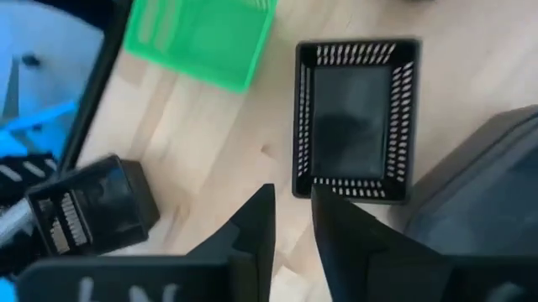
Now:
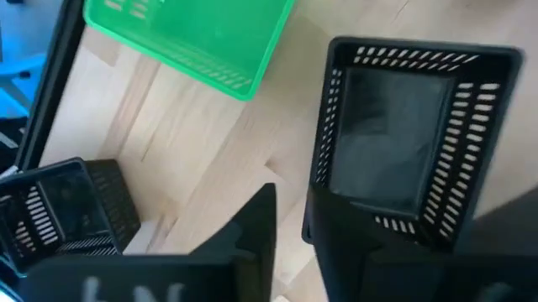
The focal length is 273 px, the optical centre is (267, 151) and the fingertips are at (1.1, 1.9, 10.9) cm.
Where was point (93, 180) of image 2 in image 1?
[125, 173]
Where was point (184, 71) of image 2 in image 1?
[195, 76]
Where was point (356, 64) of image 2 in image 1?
[319, 65]
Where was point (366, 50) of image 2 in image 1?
[322, 51]
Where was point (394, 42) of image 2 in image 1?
[338, 40]
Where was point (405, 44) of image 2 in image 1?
[345, 41]
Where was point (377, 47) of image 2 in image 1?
[328, 46]
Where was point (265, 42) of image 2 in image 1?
[251, 53]
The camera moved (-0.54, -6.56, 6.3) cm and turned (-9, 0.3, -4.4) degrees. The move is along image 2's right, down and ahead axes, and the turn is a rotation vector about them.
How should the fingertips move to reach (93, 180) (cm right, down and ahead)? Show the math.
In image 1: (125, 173)
Lens distortion: small
With the camera's turn undone = (125, 173) rotated by (9, -0.3, 4.4) degrees = (123, 119)
Shift in y = 119 − 180 = -61 px
Pixels from centre = 119 − 151 = -32 px
Depth = (focal length × move down − pixels from centre × move ahead) / shift = (273 × (-6.56) − (-32) × 6.3) / (-61) = (-1790.88 − (-201.6)) / (-61) = -1589.28 / (-61) = 26.1 cm
Right of the camera ≈ -16.8 cm
Down from the camera ≈ 2.9 cm
From the fingertips = (right, down, depth) − fingertips = (-16.8, 2.9, 26.1) − (1.1, 1.9, 10.9) = (-17.9, 1.0, 15.2) cm
Would the fingertips close on that exact spot? no
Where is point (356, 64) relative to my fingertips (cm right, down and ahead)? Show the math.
In image 1: (319, 65)
Lens distortion: small
With the camera's turn undone = (319, 65) rotated by (9, -0.3, 4.4) degrees = (329, 20)
Shift in y = 20 − 64 = -44 px
Pixels from centre = 20 − 151 = -131 px
Depth = (focal length × move down − pixels from centre × move ahead) / shift = (273 × (-6.56) − (-131) × 6.3) / (-44) = (-1790.88 − (-825.3)) / (-44) = -965.58 / (-44) = 21.9 cm
Right of the camera = (x − centre x) × depth / focal length = (356 − 267) × 21.9 / 273 = 7.1 cm
Down from the camera = (y − centre y) × depth / focal length = (64 − 151) × 21.9 / 273 = -7.0 cm
From the fingertips = (right, down, depth) − fingertips = (7.1, -7.0, 21.9) − (1.1, 1.9, 10.9) = (6.0, -8.9, 11.0) cm
Would the fingertips close on that exact spot? no
